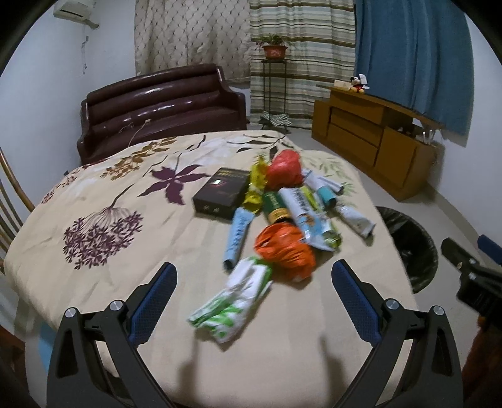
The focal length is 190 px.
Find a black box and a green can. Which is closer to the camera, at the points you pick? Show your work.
Black box: pixel (223, 191), depth: about 24.9 cm
Green can: pixel (276, 211), depth: about 22.1 cm
Comparison: 22.1 < 24.9
Closer to the camera: green can
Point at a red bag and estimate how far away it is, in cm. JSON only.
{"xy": [285, 170], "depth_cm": 26.9}
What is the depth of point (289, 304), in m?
0.155
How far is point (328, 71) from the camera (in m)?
1.783
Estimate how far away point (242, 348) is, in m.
0.125
